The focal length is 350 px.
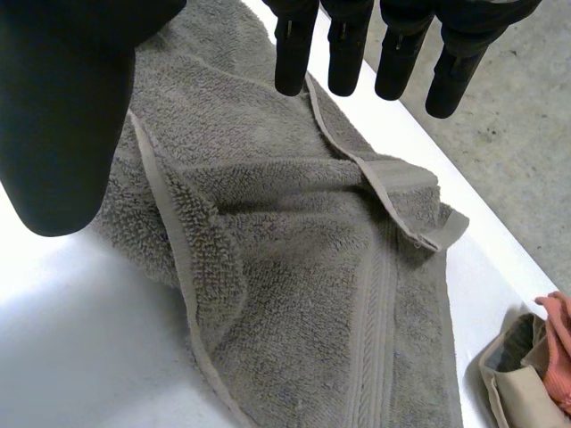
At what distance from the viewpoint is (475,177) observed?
584 mm

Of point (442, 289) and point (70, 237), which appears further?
point (442, 289)

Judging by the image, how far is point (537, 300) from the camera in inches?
13.54

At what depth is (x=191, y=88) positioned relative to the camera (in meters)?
0.265

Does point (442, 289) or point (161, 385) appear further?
point (442, 289)

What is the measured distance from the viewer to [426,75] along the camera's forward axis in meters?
0.603

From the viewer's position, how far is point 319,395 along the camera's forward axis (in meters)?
0.180

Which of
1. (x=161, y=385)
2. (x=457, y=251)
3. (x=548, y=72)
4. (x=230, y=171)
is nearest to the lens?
(x=161, y=385)

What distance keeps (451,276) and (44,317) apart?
325 millimetres

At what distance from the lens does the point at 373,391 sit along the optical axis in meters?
0.198

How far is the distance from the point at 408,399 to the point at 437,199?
6.70 inches

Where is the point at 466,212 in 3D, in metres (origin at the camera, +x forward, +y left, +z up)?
(0.484, -0.254, -0.002)

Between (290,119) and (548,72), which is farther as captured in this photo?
(548,72)

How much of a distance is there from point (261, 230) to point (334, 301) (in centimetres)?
6.4

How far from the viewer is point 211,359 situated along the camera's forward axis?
162 millimetres

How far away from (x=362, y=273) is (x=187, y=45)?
231 millimetres

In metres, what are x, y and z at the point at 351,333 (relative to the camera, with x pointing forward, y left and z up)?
(0.212, -0.042, -0.074)

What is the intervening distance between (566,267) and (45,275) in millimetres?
661

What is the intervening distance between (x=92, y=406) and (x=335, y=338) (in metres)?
0.126

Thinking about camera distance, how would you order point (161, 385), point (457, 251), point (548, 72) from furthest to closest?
point (548, 72)
point (457, 251)
point (161, 385)

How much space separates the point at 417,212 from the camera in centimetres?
29.4

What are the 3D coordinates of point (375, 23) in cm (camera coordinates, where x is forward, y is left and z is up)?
(63.3, -16.8, 34.0)

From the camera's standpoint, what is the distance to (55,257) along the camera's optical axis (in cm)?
15.0
